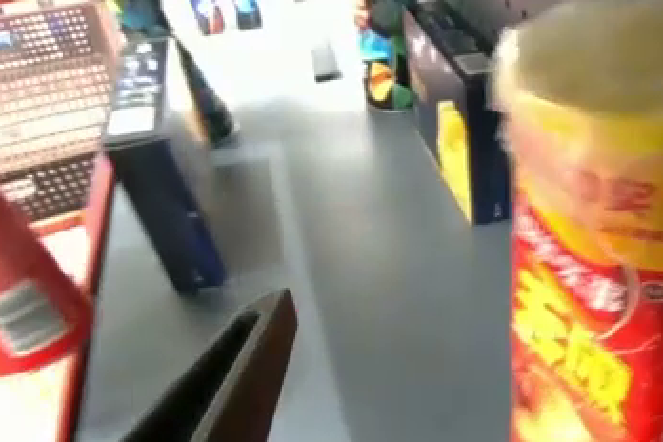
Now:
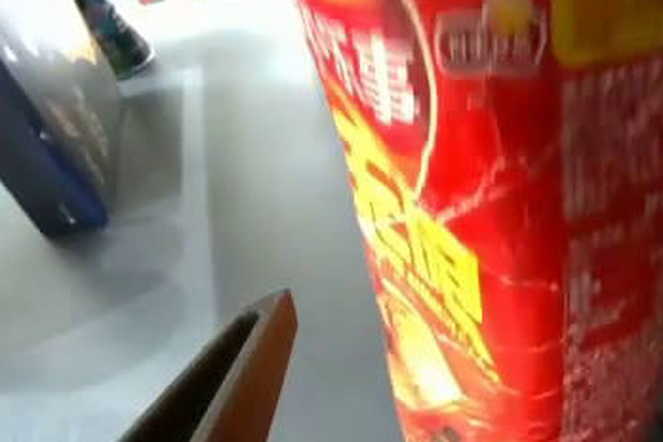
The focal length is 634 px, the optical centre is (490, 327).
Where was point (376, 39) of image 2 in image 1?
[607, 282]
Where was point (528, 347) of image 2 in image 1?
[649, 417]
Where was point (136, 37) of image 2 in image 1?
[226, 113]
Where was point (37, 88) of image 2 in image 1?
[188, 177]
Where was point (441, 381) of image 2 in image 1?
[573, 431]
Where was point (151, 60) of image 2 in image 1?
[236, 132]
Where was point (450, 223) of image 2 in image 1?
[620, 356]
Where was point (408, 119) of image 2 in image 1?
[612, 313]
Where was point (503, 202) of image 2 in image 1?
[652, 352]
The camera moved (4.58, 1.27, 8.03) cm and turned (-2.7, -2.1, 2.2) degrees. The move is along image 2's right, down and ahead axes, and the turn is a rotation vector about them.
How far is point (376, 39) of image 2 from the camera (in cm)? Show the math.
Same point in image 1: (607, 282)
Lens distortion: small
With the camera's turn undone = (607, 282) rotated by (2.7, 2.1, -2.2) degrees = (629, 246)
Parallax in x = 629 − 376 = 253 px
Pixels from centre = 629 − 490 = 139 px
Depth = (focal length × move right − pixels from centre × move ahead) / parallax = (634 × 4.58 − 139 × 8.03) / 253 = (2903.72 − 1116.17) / 253 = 1787.55 / 253 = 7.1 cm
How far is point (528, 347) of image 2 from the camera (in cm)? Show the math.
Same point in image 1: (649, 417)
Lens distortion: small
With the camera's turn undone = (649, 417) rotated by (2.7, 2.1, -2.2) degrees = (676, 381)
Parallax in x = 676 − 528 = 148 px
Pixels from centre = 676 − 490 = 186 px
Depth = (focal length × move right − pixels from centre × move ahead) / parallax = (634 × 4.58 − 186 × 8.03) / 148 = (2903.72 − 1493.58) / 148 = 1410.14 / 148 = 9.5 cm
